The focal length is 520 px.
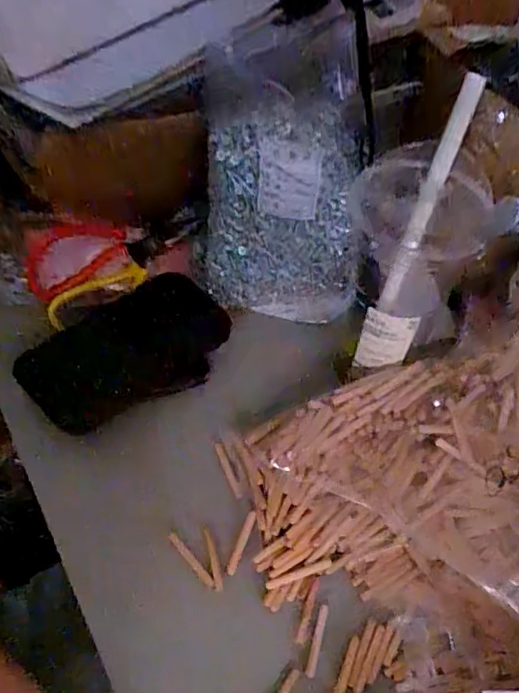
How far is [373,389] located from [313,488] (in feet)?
0.293

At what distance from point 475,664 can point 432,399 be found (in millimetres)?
190

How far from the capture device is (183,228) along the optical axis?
0.508 m

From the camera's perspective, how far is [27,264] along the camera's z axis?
1.666ft

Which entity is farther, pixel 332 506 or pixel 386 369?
pixel 386 369

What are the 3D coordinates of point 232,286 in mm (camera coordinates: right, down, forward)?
(-20, -41, 491)

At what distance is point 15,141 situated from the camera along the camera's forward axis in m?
0.472

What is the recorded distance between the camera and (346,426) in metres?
0.381

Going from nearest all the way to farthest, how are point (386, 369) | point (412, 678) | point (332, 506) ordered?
point (412, 678) < point (332, 506) < point (386, 369)

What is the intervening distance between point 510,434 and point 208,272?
283mm

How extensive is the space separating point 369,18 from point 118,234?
0.272m

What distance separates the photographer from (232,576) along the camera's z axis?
33.7cm

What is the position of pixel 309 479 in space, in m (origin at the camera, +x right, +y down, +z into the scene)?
(0.038, 0.100, 0.369)

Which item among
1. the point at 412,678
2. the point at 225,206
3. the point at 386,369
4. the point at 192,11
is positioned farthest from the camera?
the point at 192,11

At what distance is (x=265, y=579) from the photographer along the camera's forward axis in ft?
1.091

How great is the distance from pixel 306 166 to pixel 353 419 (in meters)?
0.183

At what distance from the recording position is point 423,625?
1.029 feet

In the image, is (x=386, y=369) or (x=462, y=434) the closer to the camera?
(x=462, y=434)

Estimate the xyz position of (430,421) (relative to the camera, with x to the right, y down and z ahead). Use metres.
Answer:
(0.128, 0.058, 0.379)

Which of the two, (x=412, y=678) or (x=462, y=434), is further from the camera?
(x=462, y=434)

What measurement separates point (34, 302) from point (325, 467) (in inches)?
12.16

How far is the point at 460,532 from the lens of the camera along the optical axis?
34.7 cm

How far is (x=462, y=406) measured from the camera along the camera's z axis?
1.231 ft
